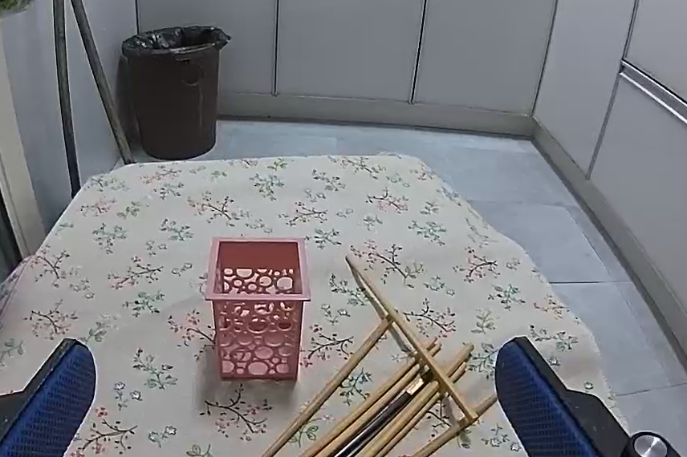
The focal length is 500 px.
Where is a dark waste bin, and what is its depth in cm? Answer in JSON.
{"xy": [170, 66], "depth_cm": 112.5}
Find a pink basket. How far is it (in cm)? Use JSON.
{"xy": [241, 301], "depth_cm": 36.1}
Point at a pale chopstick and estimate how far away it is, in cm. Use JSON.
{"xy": [339, 377], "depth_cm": 42.1}
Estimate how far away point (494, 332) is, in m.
0.465
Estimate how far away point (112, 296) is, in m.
0.490
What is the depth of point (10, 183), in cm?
54.0
